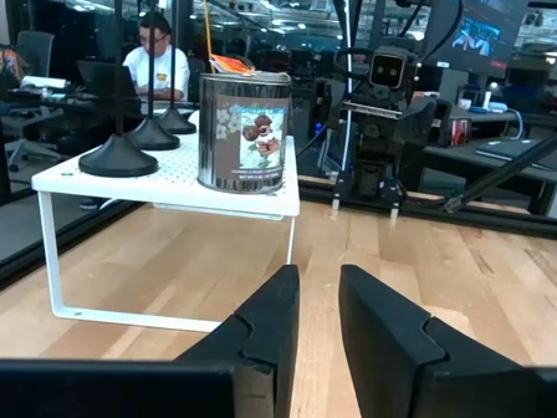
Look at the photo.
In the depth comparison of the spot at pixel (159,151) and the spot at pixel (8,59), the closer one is the spot at pixel (159,151).
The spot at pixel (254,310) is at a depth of 3.0 inches.
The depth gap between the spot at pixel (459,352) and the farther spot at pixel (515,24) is 49.5 inches.
